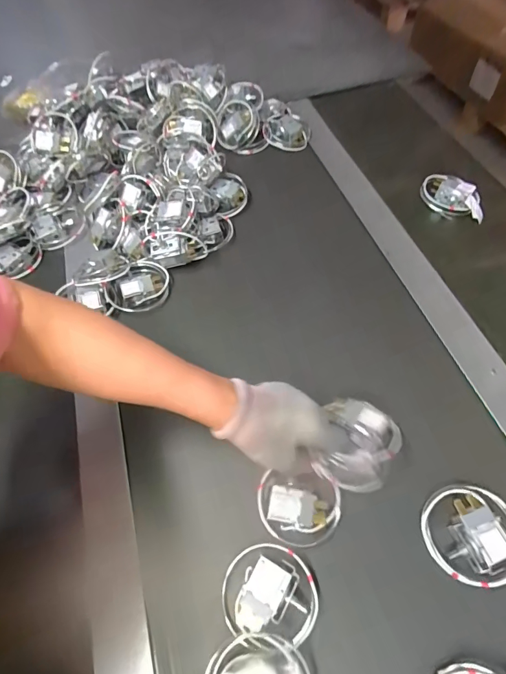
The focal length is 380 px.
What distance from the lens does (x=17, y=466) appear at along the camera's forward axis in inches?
18.06

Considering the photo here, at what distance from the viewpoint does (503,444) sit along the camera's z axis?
0.453m

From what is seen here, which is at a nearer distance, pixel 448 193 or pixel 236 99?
pixel 448 193

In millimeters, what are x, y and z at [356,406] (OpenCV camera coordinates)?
(105, 71, 390)

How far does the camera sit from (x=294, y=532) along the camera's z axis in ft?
1.228

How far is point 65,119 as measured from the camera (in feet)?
2.108

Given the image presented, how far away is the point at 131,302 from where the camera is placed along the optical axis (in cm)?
51.8

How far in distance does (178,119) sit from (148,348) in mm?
470

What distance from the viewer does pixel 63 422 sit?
47.8 cm

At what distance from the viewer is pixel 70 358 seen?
304 millimetres

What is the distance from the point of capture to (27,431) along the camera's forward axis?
1.535 feet

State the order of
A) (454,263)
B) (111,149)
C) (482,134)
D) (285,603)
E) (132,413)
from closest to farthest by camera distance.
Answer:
(285,603)
(132,413)
(454,263)
(111,149)
(482,134)

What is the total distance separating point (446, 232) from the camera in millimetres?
569

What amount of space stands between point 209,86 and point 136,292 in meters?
0.413

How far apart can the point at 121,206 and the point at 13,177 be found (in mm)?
211

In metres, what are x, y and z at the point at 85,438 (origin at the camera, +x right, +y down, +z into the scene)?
(-0.187, 0.114, 0.429)

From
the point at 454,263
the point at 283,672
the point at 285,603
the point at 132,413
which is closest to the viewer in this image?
the point at 283,672

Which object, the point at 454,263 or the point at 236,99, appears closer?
the point at 454,263

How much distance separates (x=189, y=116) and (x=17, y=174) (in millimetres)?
295

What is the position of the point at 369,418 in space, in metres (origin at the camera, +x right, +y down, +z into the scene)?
(0.114, 0.080, 0.377)

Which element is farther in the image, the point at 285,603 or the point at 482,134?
the point at 482,134

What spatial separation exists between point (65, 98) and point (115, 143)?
0.347 ft

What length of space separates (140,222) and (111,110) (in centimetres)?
21.8
